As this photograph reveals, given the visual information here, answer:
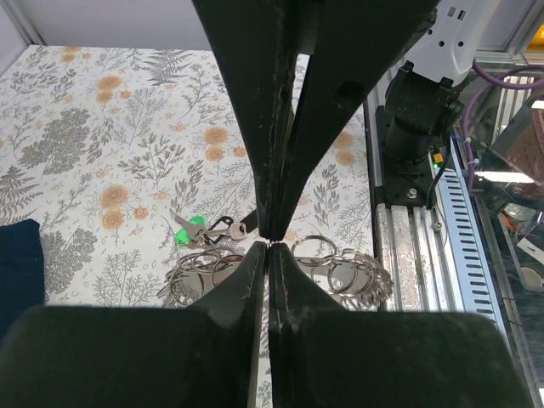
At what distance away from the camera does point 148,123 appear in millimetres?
559

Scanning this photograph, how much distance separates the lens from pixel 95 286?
400 mm

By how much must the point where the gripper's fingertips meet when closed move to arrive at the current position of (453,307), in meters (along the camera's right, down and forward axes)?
(0.211, 0.096, 0.229)

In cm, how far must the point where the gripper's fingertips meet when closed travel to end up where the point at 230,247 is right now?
28.3

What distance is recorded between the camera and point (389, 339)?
31mm

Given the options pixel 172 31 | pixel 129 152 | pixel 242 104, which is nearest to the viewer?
pixel 242 104

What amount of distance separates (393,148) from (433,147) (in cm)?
8.5

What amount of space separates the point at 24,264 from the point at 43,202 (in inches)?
4.54

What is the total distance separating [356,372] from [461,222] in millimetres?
478

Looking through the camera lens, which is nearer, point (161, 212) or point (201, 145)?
point (161, 212)

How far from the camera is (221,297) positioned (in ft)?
0.274

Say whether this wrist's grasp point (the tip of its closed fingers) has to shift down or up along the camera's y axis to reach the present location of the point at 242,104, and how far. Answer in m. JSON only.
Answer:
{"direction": "up", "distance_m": 0.047}

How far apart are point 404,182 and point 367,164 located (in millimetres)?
69

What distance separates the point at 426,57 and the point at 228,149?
11.75 inches

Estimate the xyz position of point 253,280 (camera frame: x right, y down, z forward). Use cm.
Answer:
(-0.6, 2.1, 9.6)

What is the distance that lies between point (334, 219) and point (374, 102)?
257 mm

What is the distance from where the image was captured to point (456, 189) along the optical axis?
0.470 m

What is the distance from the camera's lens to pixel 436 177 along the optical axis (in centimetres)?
46.9

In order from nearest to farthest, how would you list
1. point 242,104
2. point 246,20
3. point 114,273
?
point 246,20 < point 242,104 < point 114,273

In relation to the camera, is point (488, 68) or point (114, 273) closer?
point (114, 273)

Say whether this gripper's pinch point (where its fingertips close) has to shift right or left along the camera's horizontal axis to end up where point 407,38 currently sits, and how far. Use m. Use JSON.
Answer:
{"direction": "right", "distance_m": 0.031}

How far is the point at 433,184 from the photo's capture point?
1.515 feet

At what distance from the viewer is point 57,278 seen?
1.334ft

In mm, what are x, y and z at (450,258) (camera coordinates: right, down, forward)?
(221, 63, 411)

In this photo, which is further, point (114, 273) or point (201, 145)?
point (201, 145)

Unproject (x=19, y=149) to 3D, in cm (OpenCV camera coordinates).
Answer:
(-41.5, -9.7, 53.3)

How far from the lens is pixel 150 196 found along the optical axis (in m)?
0.474
